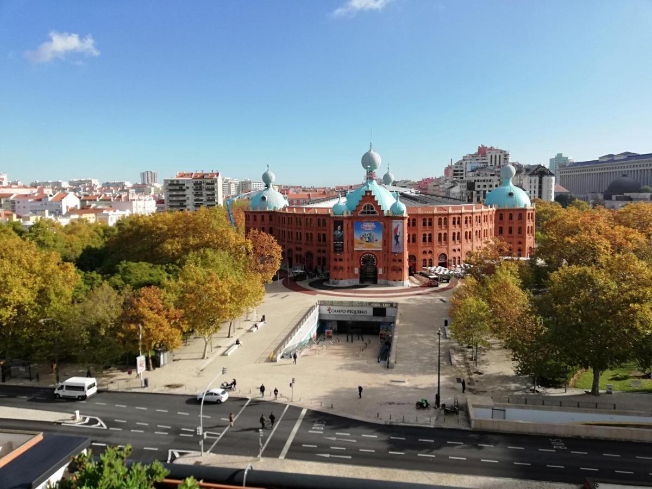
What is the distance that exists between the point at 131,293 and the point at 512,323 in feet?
121

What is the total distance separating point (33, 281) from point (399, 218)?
167 feet

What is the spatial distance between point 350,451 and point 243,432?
792 centimetres

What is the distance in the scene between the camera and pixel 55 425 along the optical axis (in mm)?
34469

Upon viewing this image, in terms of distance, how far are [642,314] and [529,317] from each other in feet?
28.1

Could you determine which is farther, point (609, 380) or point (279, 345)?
point (279, 345)

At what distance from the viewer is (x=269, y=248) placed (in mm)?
75375

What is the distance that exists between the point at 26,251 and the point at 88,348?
774 inches

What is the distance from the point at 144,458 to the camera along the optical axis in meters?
29.9

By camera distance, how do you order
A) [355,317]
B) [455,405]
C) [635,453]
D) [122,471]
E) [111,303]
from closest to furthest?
[122,471] → [635,453] → [455,405] → [111,303] → [355,317]

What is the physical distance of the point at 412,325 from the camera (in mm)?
57125

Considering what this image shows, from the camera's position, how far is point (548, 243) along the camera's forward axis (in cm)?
6456

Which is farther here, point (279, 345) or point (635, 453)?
point (279, 345)

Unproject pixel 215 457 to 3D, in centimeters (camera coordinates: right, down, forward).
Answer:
(-699, 1351, 2972)

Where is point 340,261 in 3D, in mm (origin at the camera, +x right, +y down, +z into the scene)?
(2411, 2866, 78375)

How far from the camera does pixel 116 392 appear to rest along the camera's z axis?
40.4m

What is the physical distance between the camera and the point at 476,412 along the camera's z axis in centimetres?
3400

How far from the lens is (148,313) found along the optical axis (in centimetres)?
4166

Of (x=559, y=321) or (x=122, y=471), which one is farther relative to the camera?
(x=559, y=321)

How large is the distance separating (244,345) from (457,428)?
25.8 meters

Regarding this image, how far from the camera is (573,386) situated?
40.3 metres

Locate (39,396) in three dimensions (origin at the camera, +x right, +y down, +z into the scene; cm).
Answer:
(-2432, 1295, 3978)

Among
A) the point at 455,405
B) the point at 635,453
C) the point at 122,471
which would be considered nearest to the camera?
the point at 122,471
